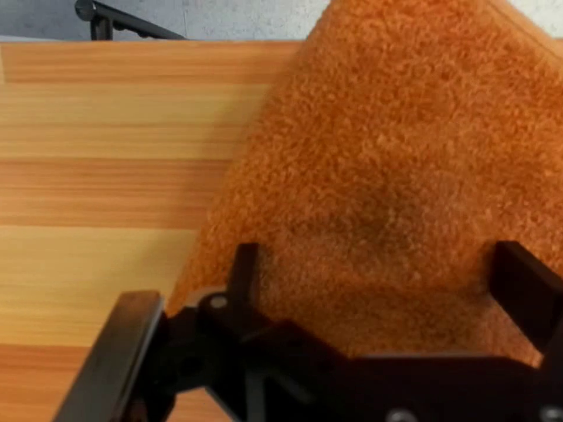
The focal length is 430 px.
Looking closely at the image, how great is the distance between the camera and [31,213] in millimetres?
201

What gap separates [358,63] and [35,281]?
0.579 feet

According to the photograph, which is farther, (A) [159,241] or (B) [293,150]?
(A) [159,241]

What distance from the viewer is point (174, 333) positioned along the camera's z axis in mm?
109

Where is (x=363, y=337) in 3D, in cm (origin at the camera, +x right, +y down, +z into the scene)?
(3.3, 5.0, 16.9)

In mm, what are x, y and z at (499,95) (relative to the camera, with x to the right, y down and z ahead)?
(78, -41, 149)

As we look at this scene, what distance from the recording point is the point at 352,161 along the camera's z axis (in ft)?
0.514

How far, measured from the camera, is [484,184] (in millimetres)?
154

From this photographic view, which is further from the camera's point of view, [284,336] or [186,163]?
[186,163]

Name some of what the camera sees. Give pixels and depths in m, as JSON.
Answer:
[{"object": "orange cloth", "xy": [402, 146], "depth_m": 0.155}, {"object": "counter", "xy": [80, 193], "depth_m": 0.195}]

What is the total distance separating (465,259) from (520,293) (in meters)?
0.026

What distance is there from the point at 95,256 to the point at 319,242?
10.7 centimetres

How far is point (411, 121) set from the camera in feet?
0.503

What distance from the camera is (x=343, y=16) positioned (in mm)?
152

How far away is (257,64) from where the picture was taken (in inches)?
6.75

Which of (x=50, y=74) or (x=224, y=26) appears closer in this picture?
(x=50, y=74)

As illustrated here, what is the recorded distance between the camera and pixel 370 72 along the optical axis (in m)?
0.152

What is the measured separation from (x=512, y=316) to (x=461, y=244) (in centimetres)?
3.0
